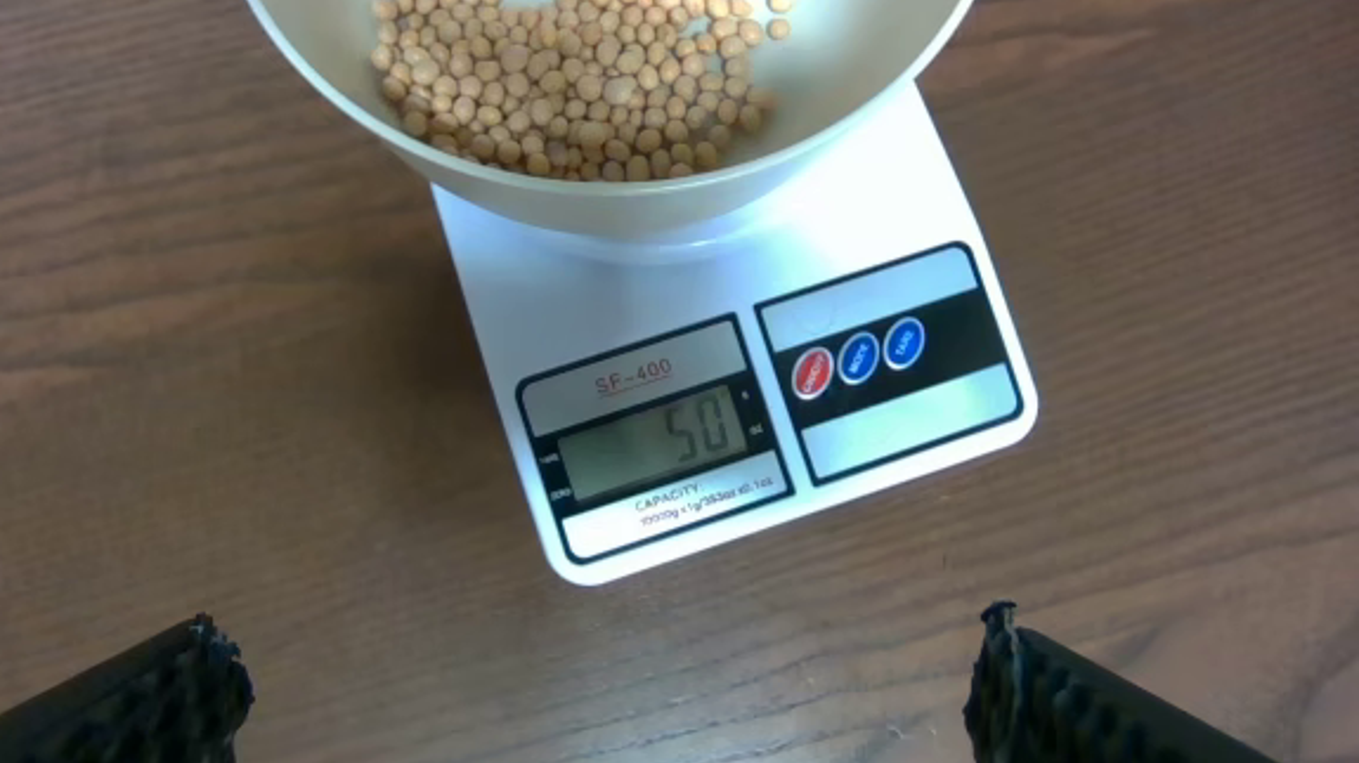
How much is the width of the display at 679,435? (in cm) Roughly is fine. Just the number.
2
